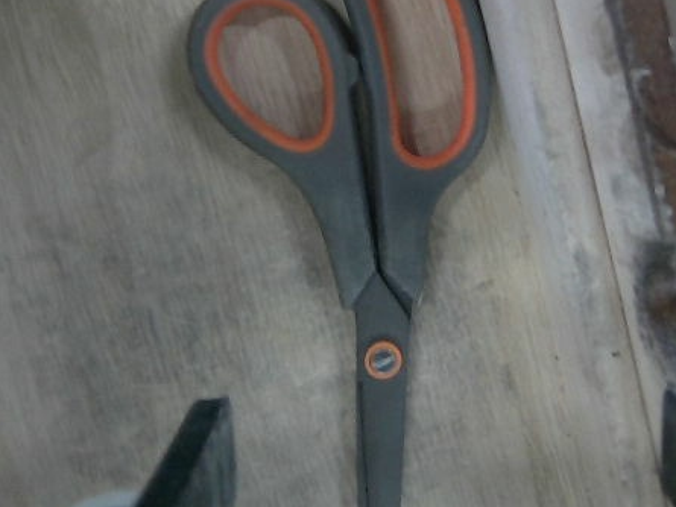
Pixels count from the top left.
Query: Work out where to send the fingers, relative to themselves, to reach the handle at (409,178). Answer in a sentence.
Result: Travel 0.7 cm left, 4.9 cm up and 3.5 cm forward.
